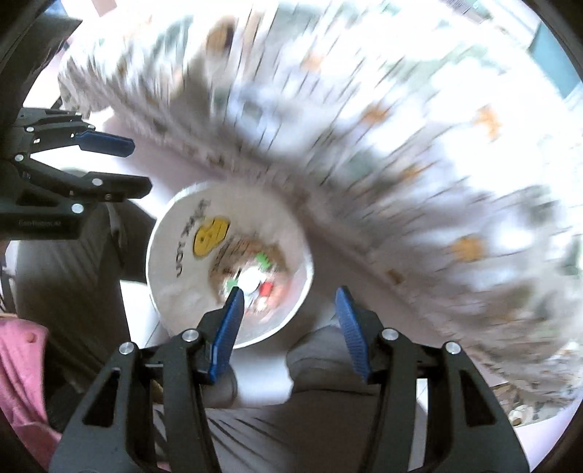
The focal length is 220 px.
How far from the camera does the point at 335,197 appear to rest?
15.7 cm

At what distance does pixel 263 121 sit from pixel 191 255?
359mm

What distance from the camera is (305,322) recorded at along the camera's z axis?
0.549m

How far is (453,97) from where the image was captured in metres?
0.074

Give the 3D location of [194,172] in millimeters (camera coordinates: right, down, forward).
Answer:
(-312, -218, 668)

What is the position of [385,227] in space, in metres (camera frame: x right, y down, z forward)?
(0.066, -0.008, 0.144)

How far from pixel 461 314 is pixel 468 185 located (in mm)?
153

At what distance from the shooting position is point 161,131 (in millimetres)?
297

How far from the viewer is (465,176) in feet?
0.278

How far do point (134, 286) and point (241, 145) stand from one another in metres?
0.666

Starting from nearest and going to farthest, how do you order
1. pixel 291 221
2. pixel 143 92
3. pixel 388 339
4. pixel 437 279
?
pixel 388 339, pixel 437 279, pixel 143 92, pixel 291 221

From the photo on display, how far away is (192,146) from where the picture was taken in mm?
307

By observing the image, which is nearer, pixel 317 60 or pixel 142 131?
pixel 317 60

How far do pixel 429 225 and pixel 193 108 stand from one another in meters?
0.213

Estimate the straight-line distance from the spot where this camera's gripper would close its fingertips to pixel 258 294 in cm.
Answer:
44.0

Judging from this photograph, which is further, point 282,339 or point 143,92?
point 282,339

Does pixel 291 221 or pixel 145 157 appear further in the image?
pixel 145 157

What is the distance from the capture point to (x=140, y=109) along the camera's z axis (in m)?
0.228

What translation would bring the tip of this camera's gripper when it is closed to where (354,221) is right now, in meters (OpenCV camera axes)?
(0.051, -0.050, 0.042)

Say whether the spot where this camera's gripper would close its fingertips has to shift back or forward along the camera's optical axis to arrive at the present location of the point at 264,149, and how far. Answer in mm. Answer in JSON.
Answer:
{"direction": "forward", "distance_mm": 35}

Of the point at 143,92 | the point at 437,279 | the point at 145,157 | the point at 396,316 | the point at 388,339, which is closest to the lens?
the point at 388,339

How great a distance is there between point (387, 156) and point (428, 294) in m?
0.158

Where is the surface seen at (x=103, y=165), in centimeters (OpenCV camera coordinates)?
(-83.5, -33.2, 70.5)

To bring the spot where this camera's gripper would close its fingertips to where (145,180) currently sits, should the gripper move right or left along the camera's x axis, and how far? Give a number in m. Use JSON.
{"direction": "left", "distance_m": 0.103}

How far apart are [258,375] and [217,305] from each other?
9.08 inches

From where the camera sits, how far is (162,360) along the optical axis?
0.210 feet

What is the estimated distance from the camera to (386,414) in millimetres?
41
